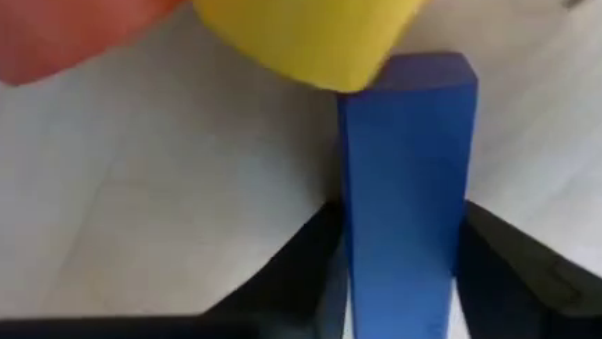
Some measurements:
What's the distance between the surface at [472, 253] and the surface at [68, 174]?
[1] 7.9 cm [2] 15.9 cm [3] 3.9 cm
[1] 7.9 cm

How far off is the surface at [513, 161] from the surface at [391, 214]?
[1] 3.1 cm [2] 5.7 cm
[1] 3.1 cm

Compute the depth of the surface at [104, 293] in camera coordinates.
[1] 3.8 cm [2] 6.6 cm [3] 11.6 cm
[3] 11.6 cm

